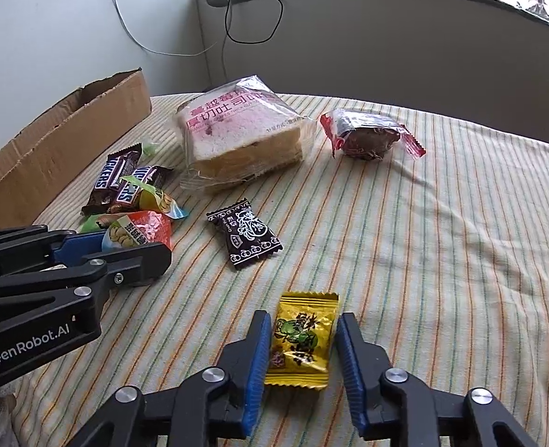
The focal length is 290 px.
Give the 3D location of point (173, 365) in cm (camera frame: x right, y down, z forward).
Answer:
(-4.7, 6.3, 11.4)

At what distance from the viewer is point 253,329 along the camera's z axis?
0.104 m

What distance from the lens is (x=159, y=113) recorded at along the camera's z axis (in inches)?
13.08

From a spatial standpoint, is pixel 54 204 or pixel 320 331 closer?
pixel 320 331

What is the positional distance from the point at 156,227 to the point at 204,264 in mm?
35

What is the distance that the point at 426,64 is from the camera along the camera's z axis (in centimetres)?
50.4

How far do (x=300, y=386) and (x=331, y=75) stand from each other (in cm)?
68.1

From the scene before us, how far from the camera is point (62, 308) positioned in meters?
0.072

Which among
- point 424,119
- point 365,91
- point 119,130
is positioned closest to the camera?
point 424,119

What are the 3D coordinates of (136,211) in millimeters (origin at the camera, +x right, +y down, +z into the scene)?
(-90, -9, 172)

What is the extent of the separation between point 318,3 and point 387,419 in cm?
71.4

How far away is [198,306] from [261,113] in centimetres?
13.9

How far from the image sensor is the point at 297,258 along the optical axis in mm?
151

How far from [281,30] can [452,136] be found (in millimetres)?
544

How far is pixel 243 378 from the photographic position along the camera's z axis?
75 millimetres

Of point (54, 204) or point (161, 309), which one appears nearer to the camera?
point (161, 309)

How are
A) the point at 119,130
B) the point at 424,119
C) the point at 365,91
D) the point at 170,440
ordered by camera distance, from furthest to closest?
1. the point at 365,91
2. the point at 119,130
3. the point at 424,119
4. the point at 170,440

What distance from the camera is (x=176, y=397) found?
6.5 centimetres

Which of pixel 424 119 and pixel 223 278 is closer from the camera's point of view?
pixel 223 278

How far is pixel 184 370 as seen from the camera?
0.366ft

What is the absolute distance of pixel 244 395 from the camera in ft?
0.226

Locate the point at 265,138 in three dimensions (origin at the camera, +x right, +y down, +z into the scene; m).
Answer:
(-0.006, -0.056, 0.186)

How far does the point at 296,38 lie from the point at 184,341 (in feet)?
2.247
